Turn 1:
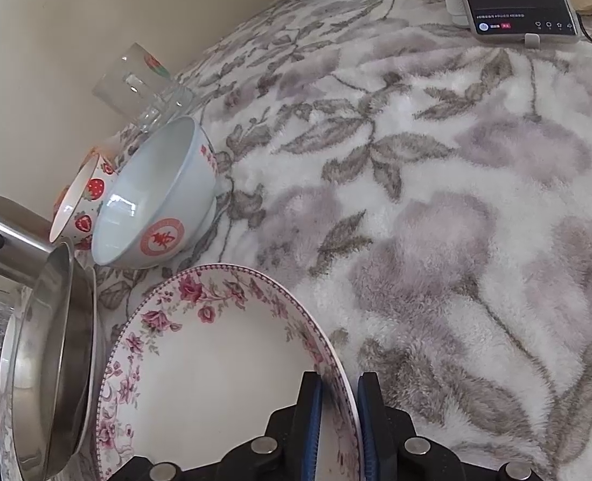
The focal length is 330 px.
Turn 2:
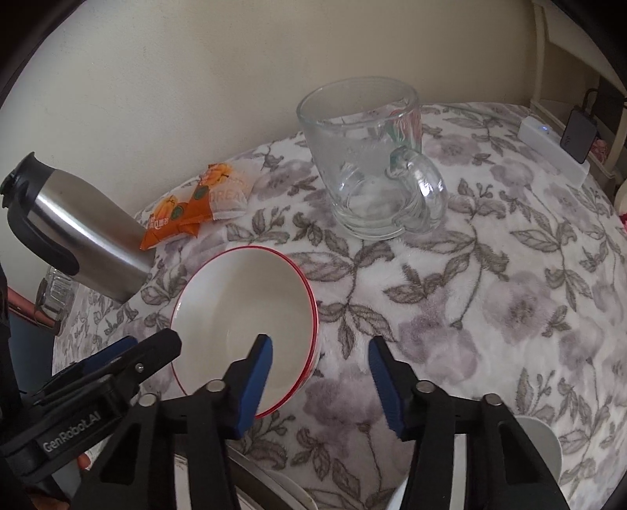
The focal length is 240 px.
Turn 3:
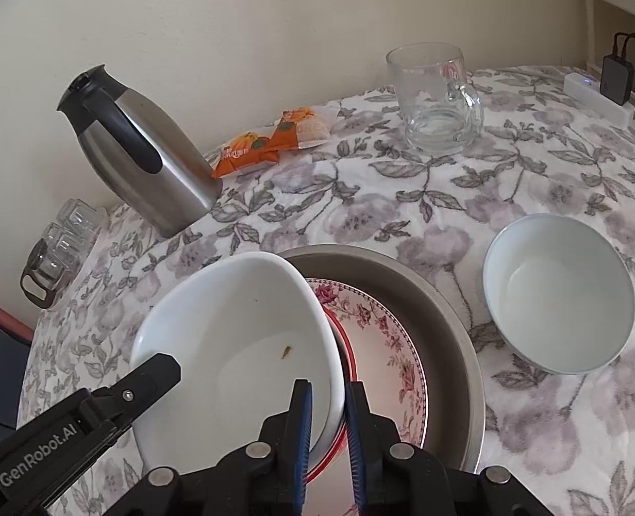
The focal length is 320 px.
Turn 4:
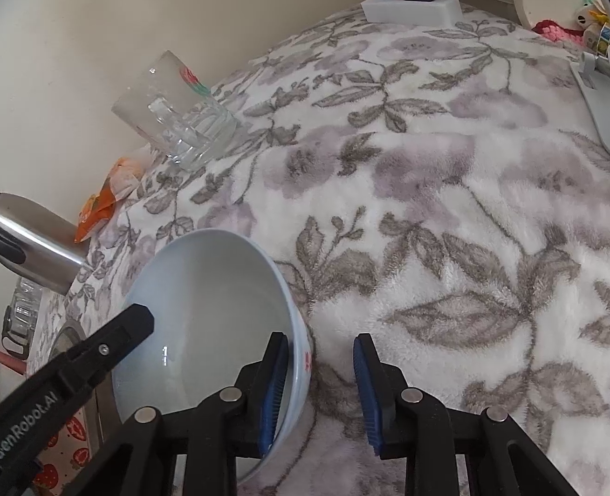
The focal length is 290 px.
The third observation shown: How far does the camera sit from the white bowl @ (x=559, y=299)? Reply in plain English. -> I'd say 18.0 centimeters.
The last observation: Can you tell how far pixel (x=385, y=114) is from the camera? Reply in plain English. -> Depth: 17.9 centimeters.
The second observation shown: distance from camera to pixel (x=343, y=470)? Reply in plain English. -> Roughly 13.2 centimeters from the viewpoint.
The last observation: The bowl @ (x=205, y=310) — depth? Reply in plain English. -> The bowl @ (x=205, y=310) sits about 15.2 centimeters away.
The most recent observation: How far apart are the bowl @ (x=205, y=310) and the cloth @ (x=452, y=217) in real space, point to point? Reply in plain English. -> It's about 14.0 centimeters.
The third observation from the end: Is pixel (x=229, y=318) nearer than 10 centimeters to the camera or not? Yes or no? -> No.
